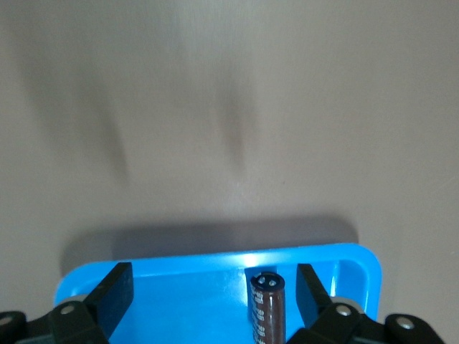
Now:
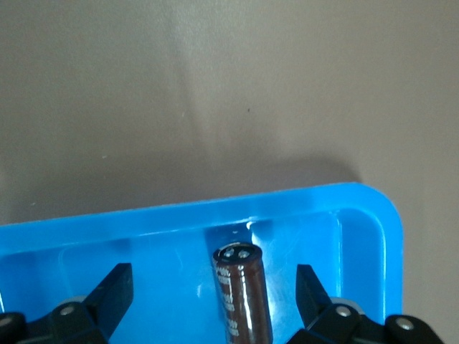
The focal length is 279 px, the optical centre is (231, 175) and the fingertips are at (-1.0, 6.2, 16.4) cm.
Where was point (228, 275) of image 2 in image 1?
[261, 297]
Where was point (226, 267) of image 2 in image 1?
[261, 292]
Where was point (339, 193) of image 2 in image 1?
[341, 250]
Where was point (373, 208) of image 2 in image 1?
[362, 260]
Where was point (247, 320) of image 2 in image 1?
[271, 327]
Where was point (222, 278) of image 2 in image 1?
[257, 299]
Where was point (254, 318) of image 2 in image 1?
[276, 326]
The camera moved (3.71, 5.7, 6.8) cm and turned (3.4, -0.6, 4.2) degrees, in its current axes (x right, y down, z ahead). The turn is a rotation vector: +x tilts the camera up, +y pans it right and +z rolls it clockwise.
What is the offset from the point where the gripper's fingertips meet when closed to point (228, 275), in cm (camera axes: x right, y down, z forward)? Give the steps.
Same point in image 1: (261, 297)
Lens distortion: small
Corrected for the turn = (261, 297) rotated by (-3.4, 0.6, -4.2) degrees = (275, 315)
Parallax in x = 275 - 228 = 47 px
Pixels from centre = 275 - 231 = 44 px
Depth = (focal length * move right - pixels from centre * move ahead) / parallax = (279 * 3.71 - 44 * 6.8) / 47 = (1035.09 - 299.2) / 47 = 735.89 / 47 = 15.7 cm
Right of the camera = (x - centre x) * depth / focal length = (228 - 231) * 15.7 / 279 = -0.2 cm
Down from the camera = (y - centre y) * depth / focal length = (275 - 175) * 15.7 / 279 = 5.6 cm
Offset = (right, down, depth) - fingertips = (-0.2, 5.6, 15.7) - (-1.0, 6.2, 16.4) = (0.8, -0.6, -0.7) cm
If I closed now, would that point be between the fingertips? yes
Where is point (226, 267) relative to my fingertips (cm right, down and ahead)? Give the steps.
Same point in image 1: (261, 292)
Lens distortion: small
Corrected for the turn = (261, 292) rotated by (-3.4, 0.6, -4.2) degrees = (274, 309)
Parallax in x = 274 - 226 = 48 px
Pixels from centre = 274 - 231 = 43 px
Depth = (focal length * move right - pixels from centre * move ahead) / parallax = (279 * 3.71 - 43 * 6.8) / 48 = (1035.09 - 292.4) / 48 = 742.69 / 48 = 15.5 cm
Right of the camera = (x - centre x) * depth / focal length = (226 - 231) * 15.5 / 279 = -0.3 cm
Down from the camera = (y - centre y) * depth / focal length = (267 - 175) * 15.5 / 279 = 5.1 cm
Offset = (right, down, depth) - fingertips = (-0.3, 5.1, 15.5) - (-1.0, 6.2, 16.4) = (0.7, -1.1, -0.9) cm
If I closed now, would that point be between the fingertips? maybe
